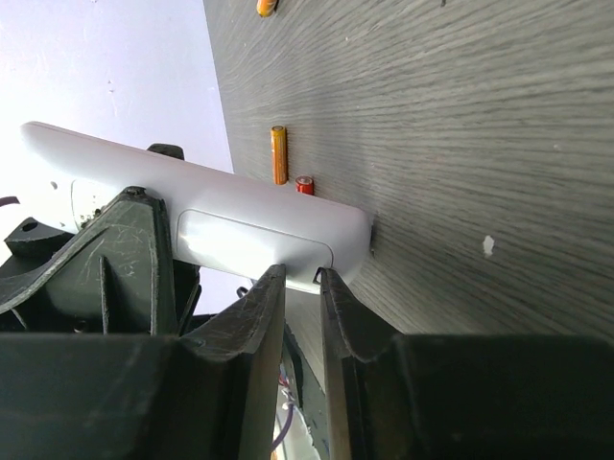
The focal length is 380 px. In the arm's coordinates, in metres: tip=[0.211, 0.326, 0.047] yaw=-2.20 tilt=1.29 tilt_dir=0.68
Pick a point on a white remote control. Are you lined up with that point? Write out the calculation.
White remote control: at (240, 225)
Where the gripper would land, going straight down: (301, 274)
Offset right in the picture: about -0.010 m
Offset up in the picture: about 0.021 m
Picture right, in the arm's axes = (cos(yaw), sin(yaw)) = (cos(-2.20), sin(-2.20)) = (-0.589, -0.808)
Picture up, in the arm's axes = (-sin(yaw), cos(yaw)) = (0.808, -0.589)
Move = offset right * picture right + offset up * picture up = -0.010 * (-0.589, -0.808) + 0.021 * (0.808, -0.589) = (0.023, -0.004) m
Target = tip + move = (0.211, 0.326) + (0.023, -0.004) = (0.234, 0.322) m
Distance to move = sqrt(0.023^2 + (-0.004)^2) = 0.023 m
Lined up (within 0.02 m)? 0.023 >= 0.02, so no
